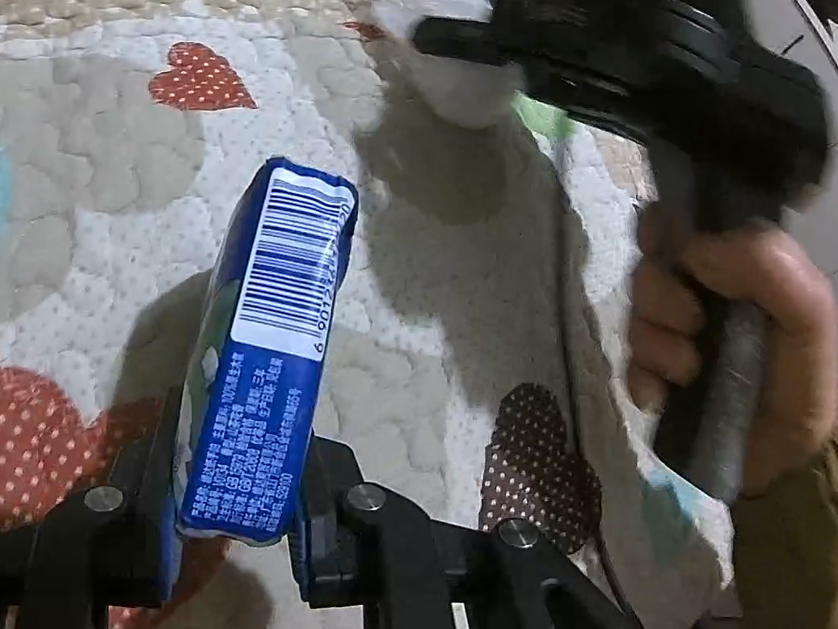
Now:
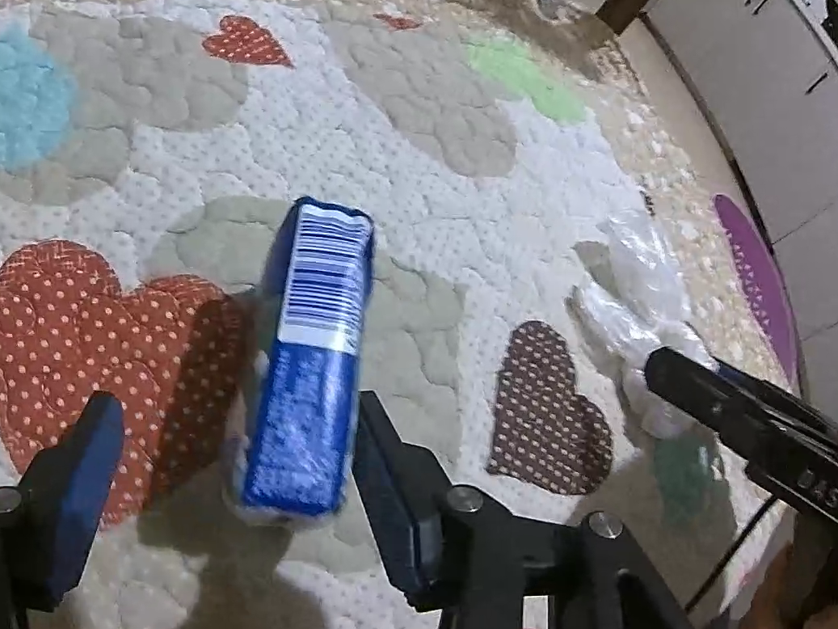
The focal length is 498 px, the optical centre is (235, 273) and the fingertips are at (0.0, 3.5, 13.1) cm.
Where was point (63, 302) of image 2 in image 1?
[22, 438]
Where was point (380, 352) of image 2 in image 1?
[364, 448]
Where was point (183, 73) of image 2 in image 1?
[129, 133]
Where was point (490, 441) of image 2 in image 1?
[477, 522]
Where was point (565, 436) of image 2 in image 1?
[553, 499]
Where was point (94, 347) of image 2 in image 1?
[61, 484]
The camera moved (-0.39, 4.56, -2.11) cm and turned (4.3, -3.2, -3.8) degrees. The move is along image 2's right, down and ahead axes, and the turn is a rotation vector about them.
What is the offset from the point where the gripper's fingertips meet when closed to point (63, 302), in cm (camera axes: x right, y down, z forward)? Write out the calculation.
In image 1: (22, 438)
Lens distortion: too large to triangulate
Estimated depth ≈ 15.2 cm
Right of the camera ≈ -5.5 cm
Down from the camera ≈ 0.9 cm
Offset = (right, down, depth) - fingertips = (-5.5, 0.9, 15.2) - (0.0, 3.5, 13.1) = (-5.5, -2.6, 2.1) cm
Between the fingers? no
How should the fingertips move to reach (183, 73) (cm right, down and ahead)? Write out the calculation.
In image 1: (129, 133)
Lens distortion: too large to triangulate
Estimated depth ≈ 20.4 cm
Right of the camera ≈ -2.2 cm
Down from the camera ≈ -8.7 cm
Offset = (right, down, depth) - fingertips = (-2.2, -8.7, 20.4) - (0.0, 3.5, 13.1) = (-2.2, -12.2, 7.3) cm
Between the fingers? no
